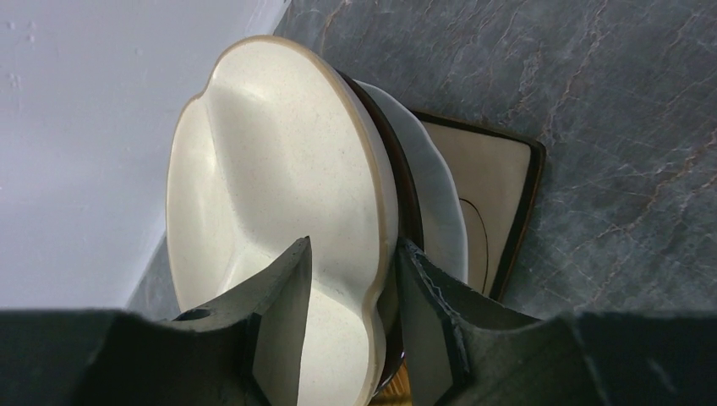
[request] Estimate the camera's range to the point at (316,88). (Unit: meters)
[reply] around 0.150 meters
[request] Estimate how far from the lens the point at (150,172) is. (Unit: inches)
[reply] around 19.9 inches
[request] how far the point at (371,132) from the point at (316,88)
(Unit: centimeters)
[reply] around 3.5 centimeters
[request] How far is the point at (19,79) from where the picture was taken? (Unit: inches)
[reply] around 13.1 inches
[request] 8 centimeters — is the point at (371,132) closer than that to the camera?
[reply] no
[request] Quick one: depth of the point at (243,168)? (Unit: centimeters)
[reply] around 20.2 centimeters
